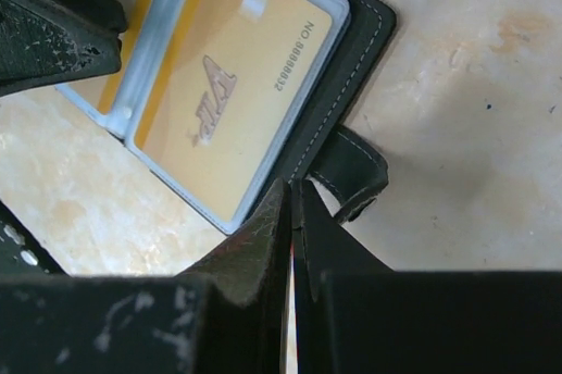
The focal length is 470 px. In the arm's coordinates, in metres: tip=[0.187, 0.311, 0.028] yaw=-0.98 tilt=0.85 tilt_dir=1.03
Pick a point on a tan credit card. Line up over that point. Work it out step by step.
Tan credit card: pixel (251, 32)
Where the gripper would land: (318, 176)
Error right in the picture ≈ -0.022 m
Error up in the picture ≈ 0.050 m
Picture right, in the arm's axes = (cos(yaw), sin(yaw)) = (cos(-0.98), sin(-0.98)) = (0.557, -0.830)
Picture up, in the arm's axes = (-sin(yaw), cos(yaw)) = (0.830, 0.557)
Move = error right × picture right + error up × picture up = -0.022 × (0.557, -0.830) + 0.050 × (0.830, 0.557) = (0.029, 0.046) m
Target = tip + move = (0.187, 0.311) + (0.029, 0.046) = (0.216, 0.357) m
Distance to move = √(0.029² + 0.046²) = 0.054 m
Already lined up (within 0.02 m)? 0.054 ≥ 0.02, so no
